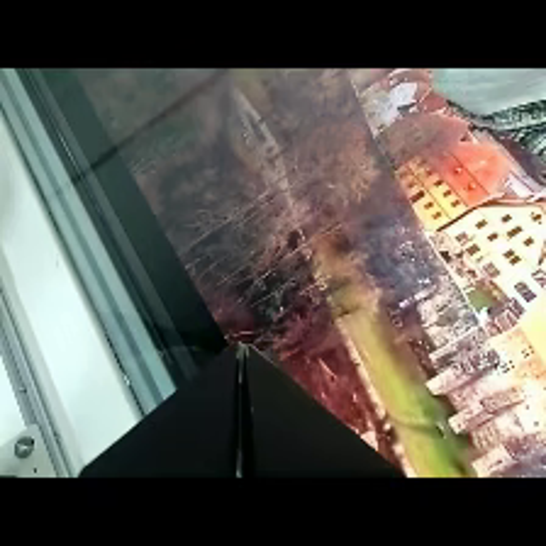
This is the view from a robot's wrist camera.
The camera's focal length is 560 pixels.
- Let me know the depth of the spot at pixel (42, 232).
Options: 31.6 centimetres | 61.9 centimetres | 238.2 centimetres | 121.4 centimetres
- 61.9 centimetres
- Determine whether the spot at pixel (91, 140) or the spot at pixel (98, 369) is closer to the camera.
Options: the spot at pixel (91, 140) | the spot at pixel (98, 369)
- the spot at pixel (98, 369)
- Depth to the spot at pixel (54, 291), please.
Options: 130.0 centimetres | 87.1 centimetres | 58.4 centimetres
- 58.4 centimetres
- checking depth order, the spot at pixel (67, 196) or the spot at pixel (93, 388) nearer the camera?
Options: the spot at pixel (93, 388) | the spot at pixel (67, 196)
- the spot at pixel (93, 388)
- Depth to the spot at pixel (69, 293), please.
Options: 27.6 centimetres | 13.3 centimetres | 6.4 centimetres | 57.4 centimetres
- 57.4 centimetres
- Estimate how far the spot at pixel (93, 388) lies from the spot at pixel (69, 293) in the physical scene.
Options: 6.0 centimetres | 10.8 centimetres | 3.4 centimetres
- 10.8 centimetres
